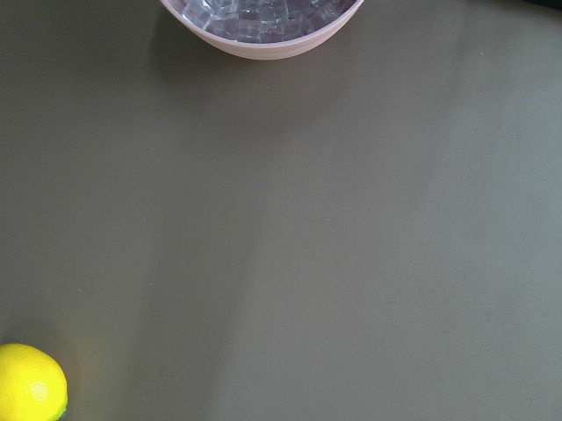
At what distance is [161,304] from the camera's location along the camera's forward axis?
40.0 centimetres

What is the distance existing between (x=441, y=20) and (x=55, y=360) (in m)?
0.512

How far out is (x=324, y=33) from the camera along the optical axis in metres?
0.315

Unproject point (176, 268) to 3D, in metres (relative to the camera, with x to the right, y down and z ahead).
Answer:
(-0.104, 0.059, 0.402)

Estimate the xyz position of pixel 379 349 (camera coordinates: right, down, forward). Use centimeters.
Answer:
(9.4, 13.5, 39.0)

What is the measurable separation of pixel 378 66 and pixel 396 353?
283 millimetres

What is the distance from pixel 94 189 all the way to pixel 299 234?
212 millimetres

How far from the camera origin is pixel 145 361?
39.8cm

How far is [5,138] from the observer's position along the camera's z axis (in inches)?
16.33

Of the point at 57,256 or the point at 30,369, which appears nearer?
the point at 30,369

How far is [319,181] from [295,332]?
15.0cm

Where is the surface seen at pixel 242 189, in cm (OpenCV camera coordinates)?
(-3.9, -2.0, 40.4)

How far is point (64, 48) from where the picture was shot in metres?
0.418

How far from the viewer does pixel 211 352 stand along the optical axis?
39.6cm

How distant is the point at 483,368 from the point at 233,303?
24.7cm

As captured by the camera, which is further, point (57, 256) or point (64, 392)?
point (57, 256)

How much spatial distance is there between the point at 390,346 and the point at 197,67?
13.22 inches

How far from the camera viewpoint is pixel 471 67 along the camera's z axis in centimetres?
40.2

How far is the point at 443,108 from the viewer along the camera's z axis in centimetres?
40.1

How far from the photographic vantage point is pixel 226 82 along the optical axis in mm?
410
